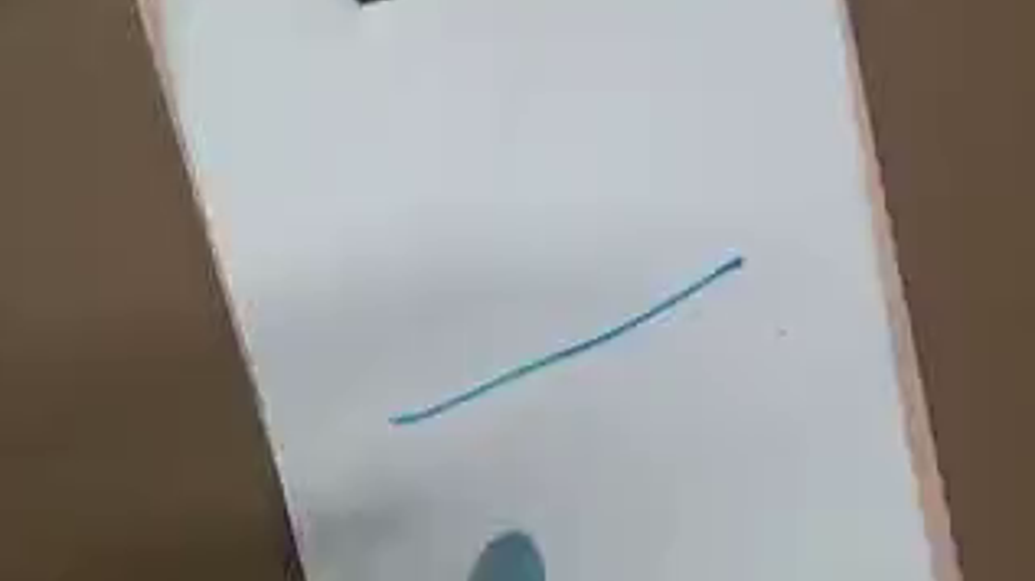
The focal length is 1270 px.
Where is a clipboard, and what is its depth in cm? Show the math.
Position in the image: (527, 132)
Edge pixels: (257, 388), (891, 247)
Apparent size = √((891 - 257)² + (388 - 247)²) = 649 px
Real size ≈ 21.9 cm
Distance = focal length · real size / apparent size = 1270 · 21.9 / 649 = 42.9 cm
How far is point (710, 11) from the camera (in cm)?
41.4
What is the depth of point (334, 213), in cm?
39.9
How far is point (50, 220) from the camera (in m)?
0.39
